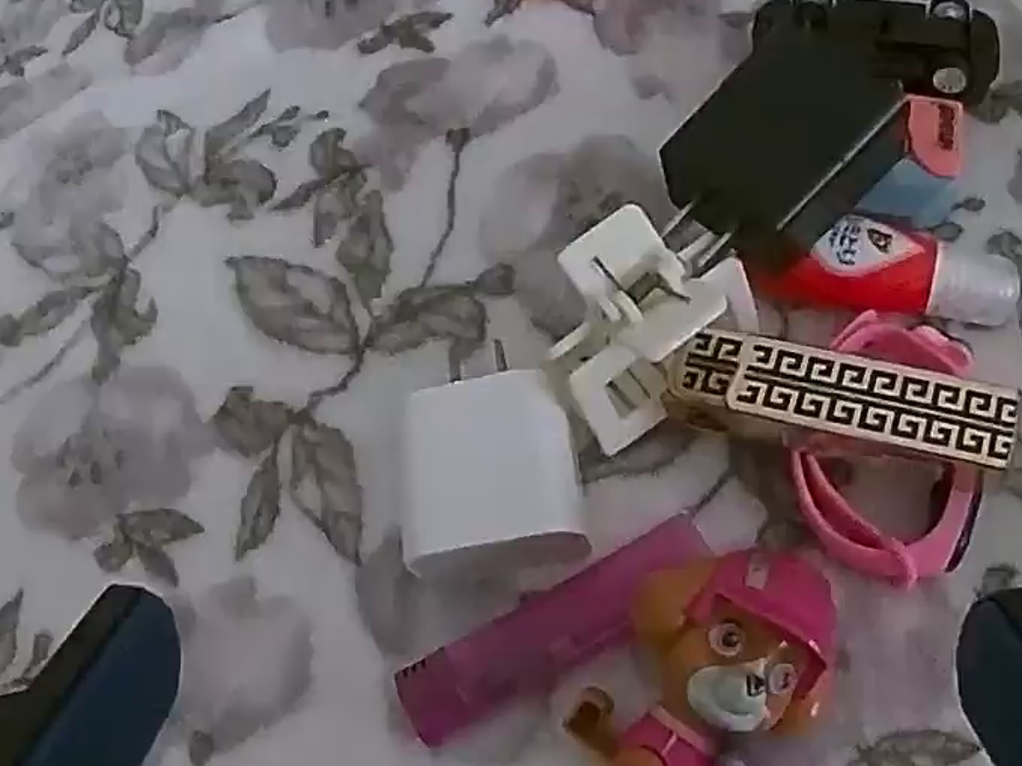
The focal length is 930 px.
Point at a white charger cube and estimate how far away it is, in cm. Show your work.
Pixel: (483, 485)
Opposite edges: (399, 477), (576, 461)
Apparent span = sqrt((576 - 399)**2 + (477 - 461)**2) = 178 px
Real span ~ 4.0 cm
Distance from the camera = focal length * real span / apparent span = 930 * 4.0 / 178 = 20.9 cm
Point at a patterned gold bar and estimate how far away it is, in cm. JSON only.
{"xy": [846, 420], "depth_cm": 19.0}
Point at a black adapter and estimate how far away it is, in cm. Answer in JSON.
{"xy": [786, 151], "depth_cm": 20.7}
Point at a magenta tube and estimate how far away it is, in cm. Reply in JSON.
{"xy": [545, 631], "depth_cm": 20.1}
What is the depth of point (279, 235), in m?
0.282
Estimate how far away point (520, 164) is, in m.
0.277
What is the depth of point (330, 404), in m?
0.249
